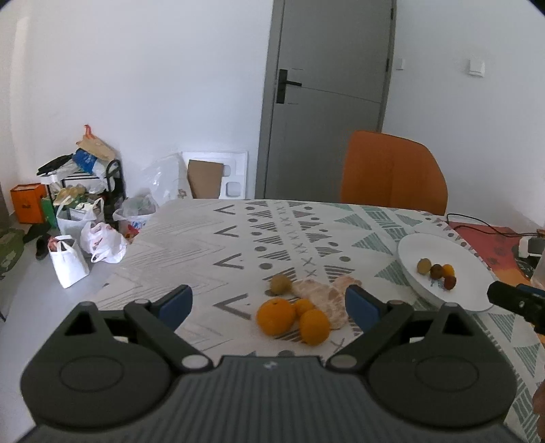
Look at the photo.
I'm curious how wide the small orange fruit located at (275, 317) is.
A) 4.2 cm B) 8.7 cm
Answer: A)
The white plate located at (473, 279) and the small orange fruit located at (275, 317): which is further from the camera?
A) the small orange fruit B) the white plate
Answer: B)
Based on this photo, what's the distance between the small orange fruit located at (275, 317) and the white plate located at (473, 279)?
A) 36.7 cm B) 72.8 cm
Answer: A)
